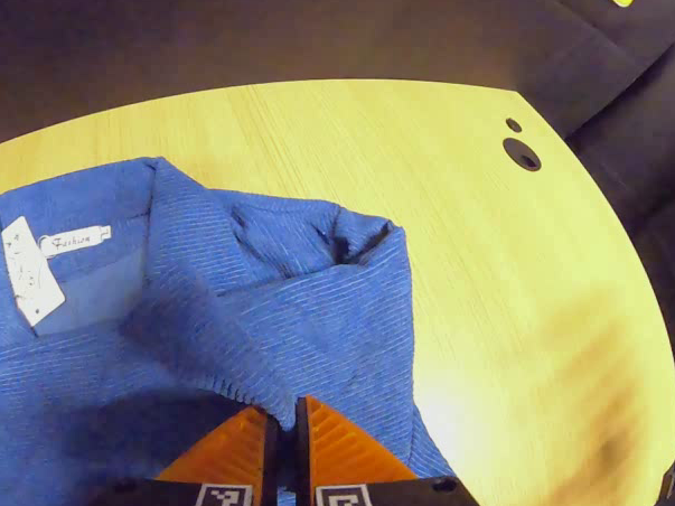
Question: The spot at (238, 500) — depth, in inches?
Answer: 2.5

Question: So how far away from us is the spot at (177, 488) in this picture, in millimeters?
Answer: 64

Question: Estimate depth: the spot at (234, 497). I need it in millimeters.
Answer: 65

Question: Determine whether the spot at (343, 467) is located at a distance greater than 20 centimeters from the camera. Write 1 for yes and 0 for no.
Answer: 0

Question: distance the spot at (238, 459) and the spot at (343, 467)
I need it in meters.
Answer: 0.032

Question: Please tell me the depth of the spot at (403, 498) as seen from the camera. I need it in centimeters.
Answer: 6.7

